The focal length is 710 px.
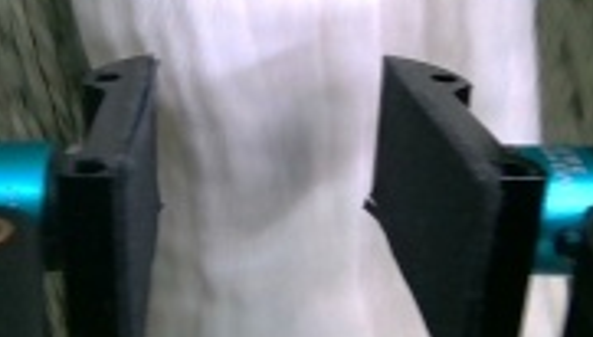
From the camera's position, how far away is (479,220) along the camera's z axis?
7.9 cm

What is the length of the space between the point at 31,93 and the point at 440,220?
75 mm

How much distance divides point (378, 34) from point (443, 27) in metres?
0.012

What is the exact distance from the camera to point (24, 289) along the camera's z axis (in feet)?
0.200

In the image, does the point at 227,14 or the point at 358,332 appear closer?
the point at 227,14

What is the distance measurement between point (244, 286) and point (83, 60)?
49 millimetres

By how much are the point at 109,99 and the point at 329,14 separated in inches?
1.94

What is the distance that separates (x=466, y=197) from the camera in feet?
0.267

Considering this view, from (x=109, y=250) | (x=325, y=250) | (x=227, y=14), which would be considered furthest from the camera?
(x=325, y=250)

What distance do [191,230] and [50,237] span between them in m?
0.049

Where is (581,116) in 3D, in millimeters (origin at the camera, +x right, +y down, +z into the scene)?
(57, -11, 154)

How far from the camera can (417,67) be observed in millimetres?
103

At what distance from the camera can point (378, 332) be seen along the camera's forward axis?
140mm

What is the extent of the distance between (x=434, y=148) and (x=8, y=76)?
0.076 meters

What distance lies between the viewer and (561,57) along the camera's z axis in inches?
5.93

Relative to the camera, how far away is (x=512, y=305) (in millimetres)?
82

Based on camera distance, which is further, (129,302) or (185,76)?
(185,76)

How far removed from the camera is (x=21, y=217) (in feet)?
0.230

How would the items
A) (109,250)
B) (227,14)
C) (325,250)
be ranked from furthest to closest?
(325,250) → (227,14) → (109,250)

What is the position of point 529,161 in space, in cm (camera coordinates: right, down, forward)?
(2.5, -0.1, 8.1)

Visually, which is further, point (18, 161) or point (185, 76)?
point (185, 76)

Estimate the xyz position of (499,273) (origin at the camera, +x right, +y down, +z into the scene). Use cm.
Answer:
(2.1, 1.1, 8.1)

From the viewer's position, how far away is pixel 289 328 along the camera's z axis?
0.133 meters
